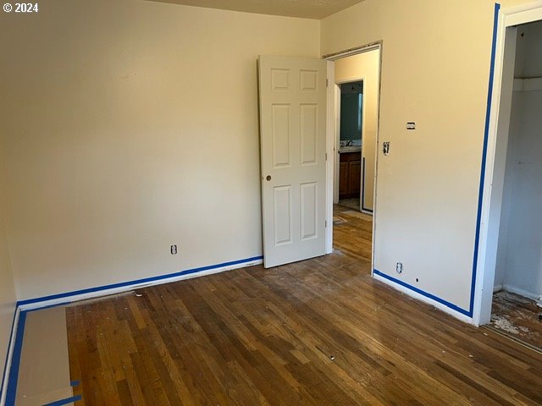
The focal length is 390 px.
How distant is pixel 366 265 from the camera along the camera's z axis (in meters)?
4.04

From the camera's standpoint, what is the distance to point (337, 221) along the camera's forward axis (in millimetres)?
5840

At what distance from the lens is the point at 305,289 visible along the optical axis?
3494 mm

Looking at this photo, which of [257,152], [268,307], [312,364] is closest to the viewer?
[312,364]

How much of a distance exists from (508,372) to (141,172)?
3.05 metres

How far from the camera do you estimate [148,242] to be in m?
3.58

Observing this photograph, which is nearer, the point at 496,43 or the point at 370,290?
the point at 496,43

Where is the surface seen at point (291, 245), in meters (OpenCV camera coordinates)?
(0.22, 0.45, 4.11)

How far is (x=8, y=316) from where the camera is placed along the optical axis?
8.73 feet

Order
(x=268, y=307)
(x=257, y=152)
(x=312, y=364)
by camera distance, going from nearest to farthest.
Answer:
(x=312, y=364) → (x=268, y=307) → (x=257, y=152)

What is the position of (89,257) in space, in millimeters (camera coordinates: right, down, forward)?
(-1566, 471, 3355)

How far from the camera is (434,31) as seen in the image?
9.24 feet

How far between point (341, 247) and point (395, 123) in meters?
1.82

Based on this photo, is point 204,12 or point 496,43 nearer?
point 496,43

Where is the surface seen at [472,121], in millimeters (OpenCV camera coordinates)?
(1364, -554, 2641)

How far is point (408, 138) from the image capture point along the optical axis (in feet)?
10.4

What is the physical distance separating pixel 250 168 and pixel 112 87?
56.9 inches

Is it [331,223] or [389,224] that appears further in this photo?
[331,223]

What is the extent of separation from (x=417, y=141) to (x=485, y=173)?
2.05 feet

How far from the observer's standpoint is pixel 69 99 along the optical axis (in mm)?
3074

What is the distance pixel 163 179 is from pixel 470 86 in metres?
2.55

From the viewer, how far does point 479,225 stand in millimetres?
2686

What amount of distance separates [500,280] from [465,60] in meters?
1.89
